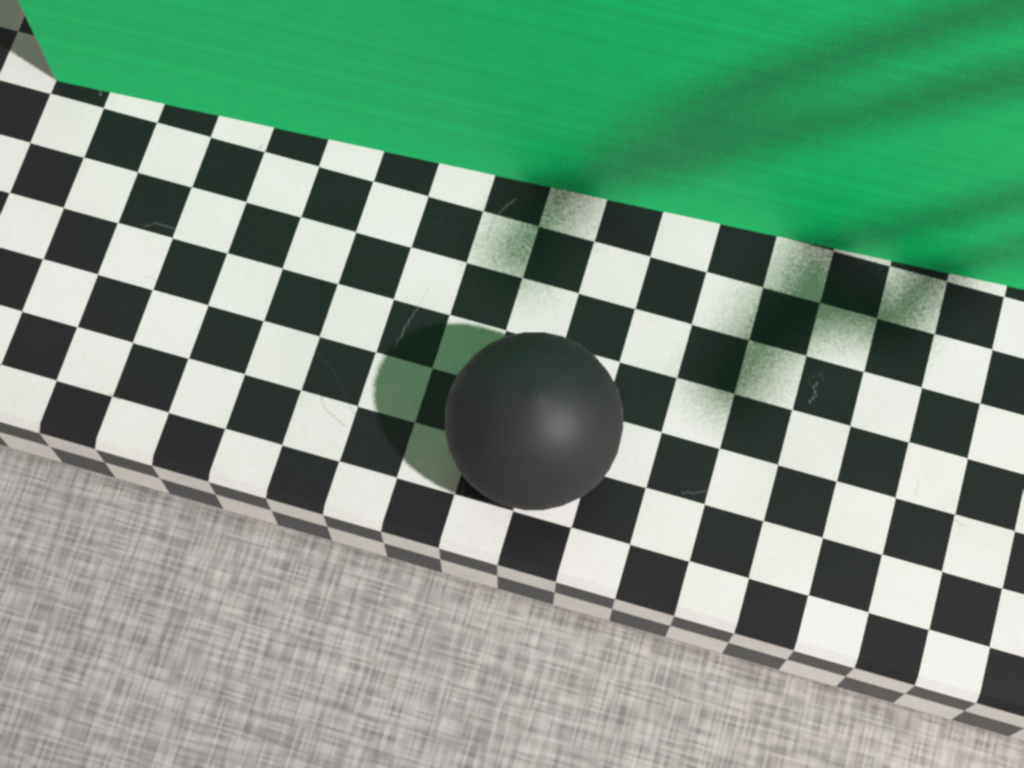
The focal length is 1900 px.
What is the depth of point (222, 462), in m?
0.447
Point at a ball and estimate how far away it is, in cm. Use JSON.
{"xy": [534, 421], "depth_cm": 40.9}
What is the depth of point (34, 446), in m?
0.467
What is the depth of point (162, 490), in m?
0.472
